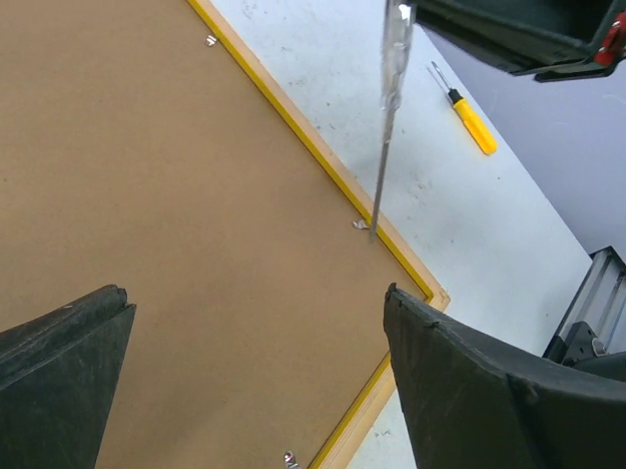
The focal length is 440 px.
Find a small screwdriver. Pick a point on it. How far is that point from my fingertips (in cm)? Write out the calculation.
Where the fingertips would meet: at (254, 295), depth ≈ 14.9 cm
Small screwdriver: at (473, 124), depth ≈ 57.1 cm
Ahead = object depth - fingertip depth = 57.1 - 14.9 = 42.2 cm
Right of the fingertips ≈ 27.6 cm
Down from the fingertips ≈ -17.8 cm
Distance = √(ahead² + right² + down²) = √(42.2² + 27.6² + (-17.8)²) = 53.5 cm
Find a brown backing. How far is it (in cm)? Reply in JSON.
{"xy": [78, 159], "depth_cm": 26.9}
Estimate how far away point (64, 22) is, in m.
0.31
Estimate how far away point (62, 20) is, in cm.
30.7
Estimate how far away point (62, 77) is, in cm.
28.7
